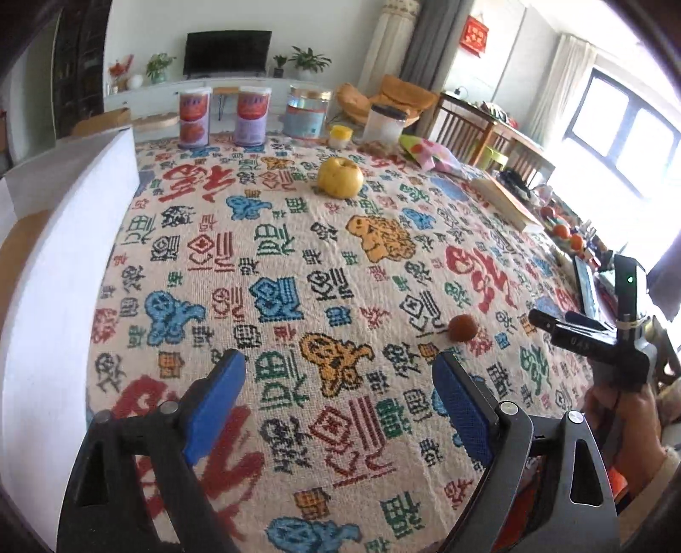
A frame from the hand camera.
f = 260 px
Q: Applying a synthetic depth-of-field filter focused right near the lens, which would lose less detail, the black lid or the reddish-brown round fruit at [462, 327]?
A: the reddish-brown round fruit
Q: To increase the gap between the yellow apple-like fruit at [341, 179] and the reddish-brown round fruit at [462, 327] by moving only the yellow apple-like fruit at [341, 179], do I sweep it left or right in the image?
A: left
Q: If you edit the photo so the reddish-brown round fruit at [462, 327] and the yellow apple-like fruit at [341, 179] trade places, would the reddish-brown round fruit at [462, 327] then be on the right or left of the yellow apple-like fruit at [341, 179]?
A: left
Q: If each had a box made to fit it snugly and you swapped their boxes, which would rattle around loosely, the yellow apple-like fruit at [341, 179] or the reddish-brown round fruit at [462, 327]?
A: the reddish-brown round fruit
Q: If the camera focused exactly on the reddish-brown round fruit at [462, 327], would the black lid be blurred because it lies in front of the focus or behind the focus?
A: behind the focus
